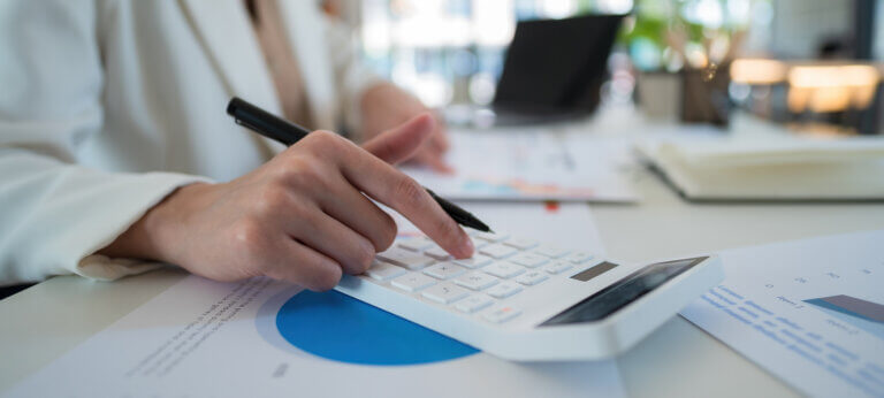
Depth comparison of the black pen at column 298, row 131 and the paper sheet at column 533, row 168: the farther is the paper sheet.
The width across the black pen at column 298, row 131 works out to 0.012 m.
